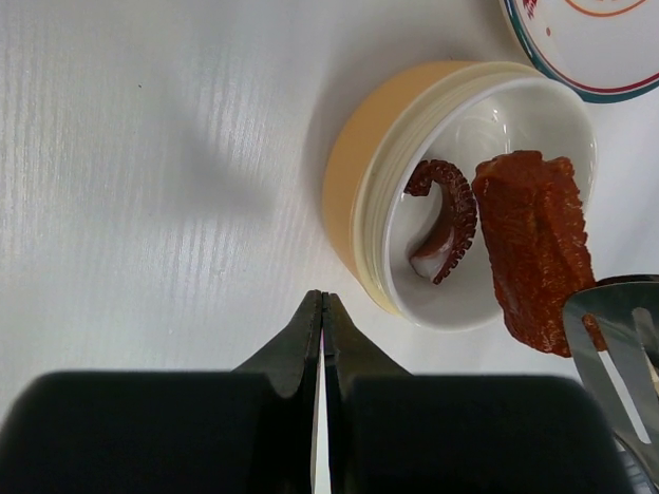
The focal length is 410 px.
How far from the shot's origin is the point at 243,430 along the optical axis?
0.031 metres

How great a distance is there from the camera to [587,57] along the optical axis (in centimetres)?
20.9

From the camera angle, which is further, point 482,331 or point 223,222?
point 482,331

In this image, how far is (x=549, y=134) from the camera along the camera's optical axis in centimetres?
17.9

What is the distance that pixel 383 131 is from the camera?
14.8 cm

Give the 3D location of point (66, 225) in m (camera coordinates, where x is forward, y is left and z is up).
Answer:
(0.153, 0.098, 0.008)

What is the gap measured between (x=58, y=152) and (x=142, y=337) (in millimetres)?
86

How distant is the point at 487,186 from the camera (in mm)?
147

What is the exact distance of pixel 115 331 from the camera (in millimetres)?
178

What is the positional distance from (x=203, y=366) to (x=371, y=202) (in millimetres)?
123

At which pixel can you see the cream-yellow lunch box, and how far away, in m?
(352, 194), 0.155 m

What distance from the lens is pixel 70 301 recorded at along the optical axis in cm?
16.5

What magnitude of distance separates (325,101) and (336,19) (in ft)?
0.102

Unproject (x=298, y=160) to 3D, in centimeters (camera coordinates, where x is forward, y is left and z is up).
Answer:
(17.9, 1.4, 3.7)

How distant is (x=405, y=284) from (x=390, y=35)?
0.110 meters

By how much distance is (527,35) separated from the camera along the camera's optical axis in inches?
6.97

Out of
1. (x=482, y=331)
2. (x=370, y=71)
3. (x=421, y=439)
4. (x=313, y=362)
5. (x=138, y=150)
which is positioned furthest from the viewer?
(x=482, y=331)

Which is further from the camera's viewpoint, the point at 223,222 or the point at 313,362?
the point at 223,222
